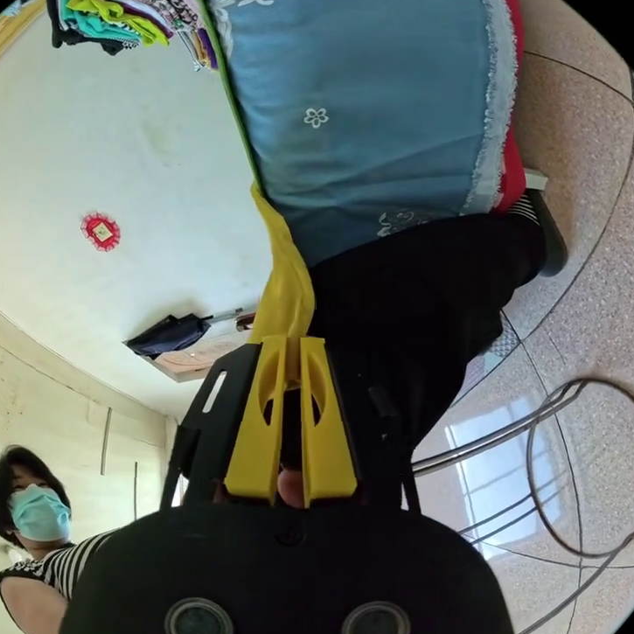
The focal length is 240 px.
Would the spot at pixel [106, 236] be more than 0.73 metres from the camera in this shot?
Answer:
Yes
The spot at pixel [129, 212]: less than 3 metres from camera?
Answer:
Yes
How big is the depth gap between the spot at pixel [153, 419] and the spot at pixel [355, 169]? Answer in a sentence.
Answer:
The spot at pixel [153, 419] is farther by 3.44 metres.
Checking: how far is the spot at pixel [112, 367] from my camera right now? Answer in a sentence.
Answer:
The camera is 2.67 metres from the spot at pixel [112, 367].
How far is the spot at pixel [434, 310] from me, looking through this camera? Answer in a sentence.
Answer:
Its depth is about 0.31 metres.
Distance from the spot at pixel [112, 367] to the spot at pixel [106, 236]? Answer in a sentence.
Answer:
I'd say 2.25 metres.
How far away from the viewer does the spot at pixel [416, 338] sit? Answer in a sentence.
Answer:
The camera is 0.30 metres from the spot at pixel [416, 338].
